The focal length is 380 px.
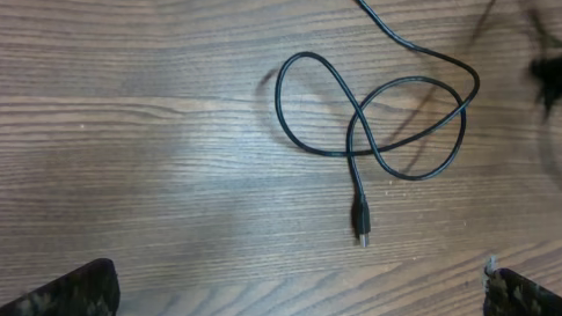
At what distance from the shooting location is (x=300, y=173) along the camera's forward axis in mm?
343

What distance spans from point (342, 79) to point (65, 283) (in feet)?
1.017

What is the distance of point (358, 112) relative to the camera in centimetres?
34.7

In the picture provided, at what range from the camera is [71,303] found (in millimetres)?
80

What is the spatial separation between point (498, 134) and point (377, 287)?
21.3 centimetres

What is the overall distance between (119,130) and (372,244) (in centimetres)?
24.6

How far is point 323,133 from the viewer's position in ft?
1.144

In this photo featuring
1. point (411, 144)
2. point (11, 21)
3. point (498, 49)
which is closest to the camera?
point (11, 21)

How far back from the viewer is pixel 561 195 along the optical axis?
41.5 cm

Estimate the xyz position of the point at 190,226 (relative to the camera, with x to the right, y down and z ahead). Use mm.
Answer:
(-75, 57, 321)

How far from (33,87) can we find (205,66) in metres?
0.130

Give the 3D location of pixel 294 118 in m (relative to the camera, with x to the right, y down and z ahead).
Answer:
(0.013, -0.036, 0.342)

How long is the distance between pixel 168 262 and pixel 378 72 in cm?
25.7

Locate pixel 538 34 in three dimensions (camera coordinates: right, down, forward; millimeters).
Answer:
(299, -144, 412)

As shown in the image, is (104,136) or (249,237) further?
(249,237)

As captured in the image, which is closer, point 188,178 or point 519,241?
point 188,178

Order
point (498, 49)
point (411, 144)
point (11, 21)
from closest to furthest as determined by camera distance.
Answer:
point (11, 21) < point (411, 144) < point (498, 49)

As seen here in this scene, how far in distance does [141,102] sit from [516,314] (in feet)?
0.972

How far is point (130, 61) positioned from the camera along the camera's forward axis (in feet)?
1.022

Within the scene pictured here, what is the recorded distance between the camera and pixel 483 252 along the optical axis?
388 millimetres

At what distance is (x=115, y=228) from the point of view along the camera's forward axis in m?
0.308

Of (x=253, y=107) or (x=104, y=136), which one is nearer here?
(x=104, y=136)

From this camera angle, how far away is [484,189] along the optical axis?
0.390 metres
